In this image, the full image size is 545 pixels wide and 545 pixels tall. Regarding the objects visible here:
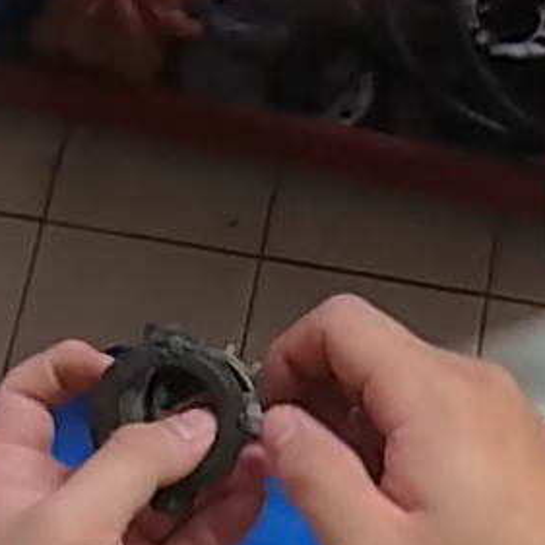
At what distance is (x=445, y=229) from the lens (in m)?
1.04

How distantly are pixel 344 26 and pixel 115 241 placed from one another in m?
0.28

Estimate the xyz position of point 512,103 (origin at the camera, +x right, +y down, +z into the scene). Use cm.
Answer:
(19.2, -13.3, 93.4)

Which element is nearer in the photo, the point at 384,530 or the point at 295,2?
the point at 384,530

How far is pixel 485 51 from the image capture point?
95.4cm

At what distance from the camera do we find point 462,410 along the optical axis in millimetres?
320

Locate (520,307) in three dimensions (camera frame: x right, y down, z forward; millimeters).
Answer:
(220, 32, 1007)

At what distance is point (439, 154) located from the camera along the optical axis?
0.98m

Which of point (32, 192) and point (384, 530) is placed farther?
point (32, 192)

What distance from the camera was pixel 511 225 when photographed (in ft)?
3.42

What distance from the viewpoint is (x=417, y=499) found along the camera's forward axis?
309 mm

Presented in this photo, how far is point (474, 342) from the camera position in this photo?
991 mm

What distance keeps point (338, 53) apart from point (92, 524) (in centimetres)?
73.7

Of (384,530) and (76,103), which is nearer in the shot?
(384,530)

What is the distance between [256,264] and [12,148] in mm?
263

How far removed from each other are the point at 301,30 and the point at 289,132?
8.9 cm

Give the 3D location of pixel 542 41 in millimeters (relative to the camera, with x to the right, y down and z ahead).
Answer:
(225, -191, 984)

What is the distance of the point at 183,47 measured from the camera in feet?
3.15

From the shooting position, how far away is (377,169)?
3.265 feet

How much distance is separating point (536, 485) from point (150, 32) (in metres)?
0.71

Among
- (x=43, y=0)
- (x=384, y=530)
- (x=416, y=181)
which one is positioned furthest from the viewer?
(x=416, y=181)

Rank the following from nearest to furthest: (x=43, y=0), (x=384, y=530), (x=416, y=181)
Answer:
(x=384, y=530) < (x=43, y=0) < (x=416, y=181)

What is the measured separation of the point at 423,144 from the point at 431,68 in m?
0.07
